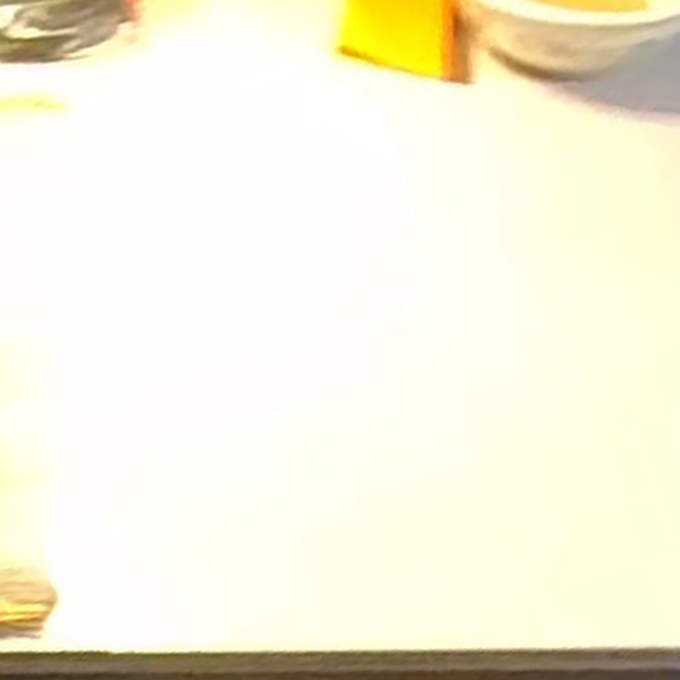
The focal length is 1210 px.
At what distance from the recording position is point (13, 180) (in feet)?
3.351

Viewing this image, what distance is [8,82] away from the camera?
108.5cm

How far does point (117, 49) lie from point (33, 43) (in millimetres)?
74

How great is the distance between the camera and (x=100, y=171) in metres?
1.039

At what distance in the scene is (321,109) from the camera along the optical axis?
3.611 ft

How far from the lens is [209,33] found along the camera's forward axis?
3.725 feet

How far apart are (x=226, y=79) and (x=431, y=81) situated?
0.183 meters

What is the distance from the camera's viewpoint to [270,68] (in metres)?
1.114

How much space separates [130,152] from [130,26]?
6.38 inches

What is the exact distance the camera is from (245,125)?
3.558 ft

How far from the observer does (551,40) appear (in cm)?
105.4

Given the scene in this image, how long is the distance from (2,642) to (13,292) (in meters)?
0.379

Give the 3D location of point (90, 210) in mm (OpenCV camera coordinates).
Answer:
(-208, -107, 1024)

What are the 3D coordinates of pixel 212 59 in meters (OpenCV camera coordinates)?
(-0.115, -0.251, 1.118)

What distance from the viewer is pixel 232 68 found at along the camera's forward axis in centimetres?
111.4

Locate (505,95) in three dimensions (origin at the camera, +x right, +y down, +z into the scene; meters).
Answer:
(0.146, -0.214, 1.096)
